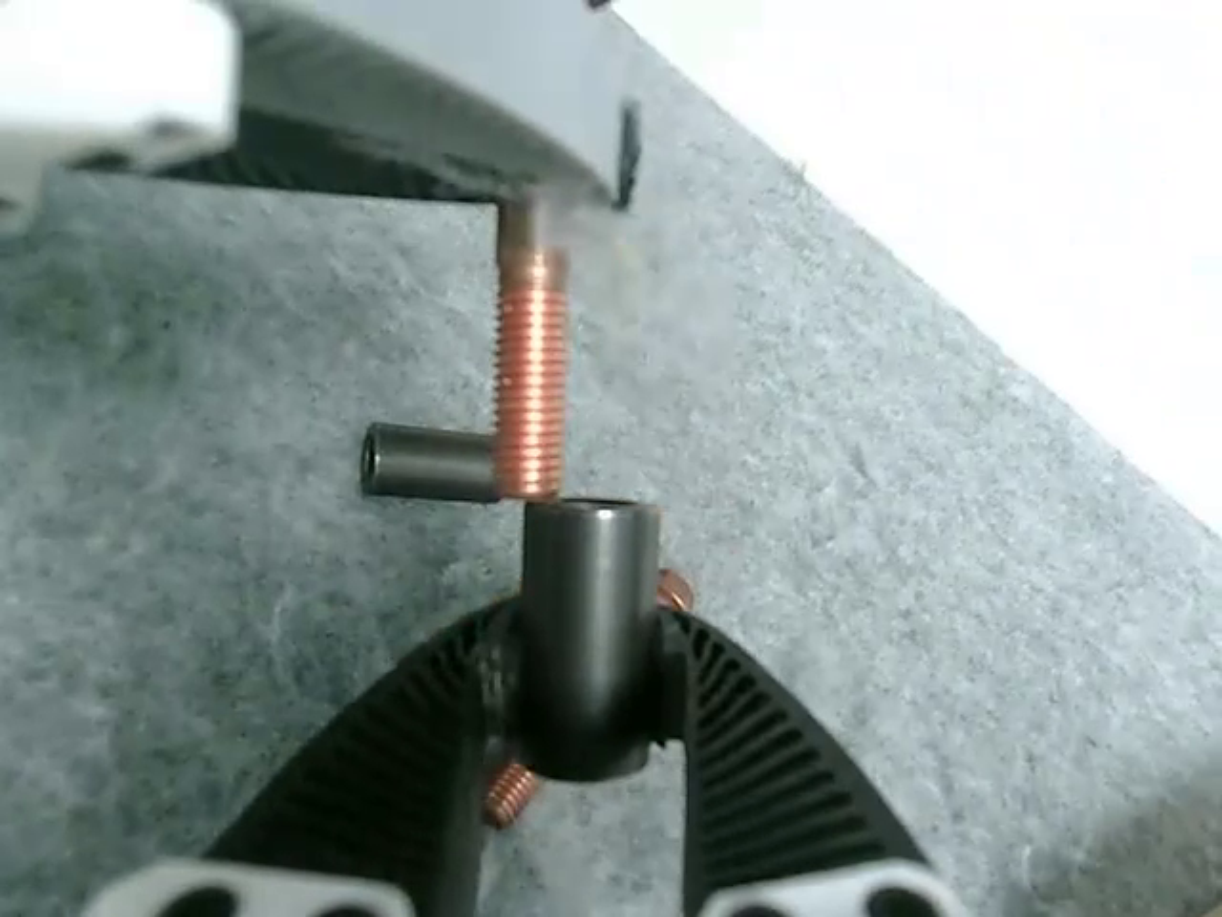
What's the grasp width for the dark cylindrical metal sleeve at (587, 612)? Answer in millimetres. 17
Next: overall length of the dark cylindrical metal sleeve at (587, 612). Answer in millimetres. 36
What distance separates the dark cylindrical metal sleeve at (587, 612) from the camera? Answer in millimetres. 109
